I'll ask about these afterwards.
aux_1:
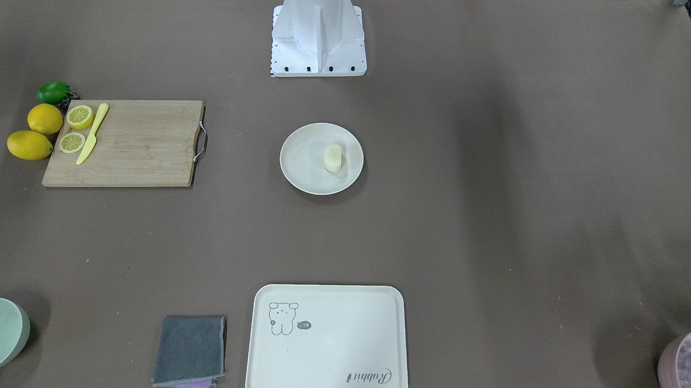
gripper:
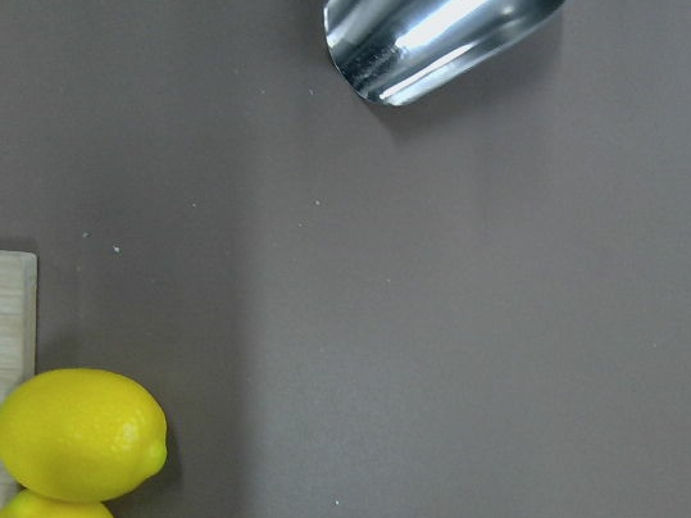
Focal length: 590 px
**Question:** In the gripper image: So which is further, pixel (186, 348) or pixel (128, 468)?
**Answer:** Pixel (186, 348)

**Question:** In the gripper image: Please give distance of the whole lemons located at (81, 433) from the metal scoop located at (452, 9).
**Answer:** Approx. 28.8 cm

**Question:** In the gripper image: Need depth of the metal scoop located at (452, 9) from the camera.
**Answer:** Approx. 31.1 cm

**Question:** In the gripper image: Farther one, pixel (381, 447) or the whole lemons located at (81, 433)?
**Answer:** Pixel (381, 447)

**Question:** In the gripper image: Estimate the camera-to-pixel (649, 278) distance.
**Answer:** Approx. 34.6 cm

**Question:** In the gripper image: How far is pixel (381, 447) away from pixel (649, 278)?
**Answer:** Approx. 19.0 cm

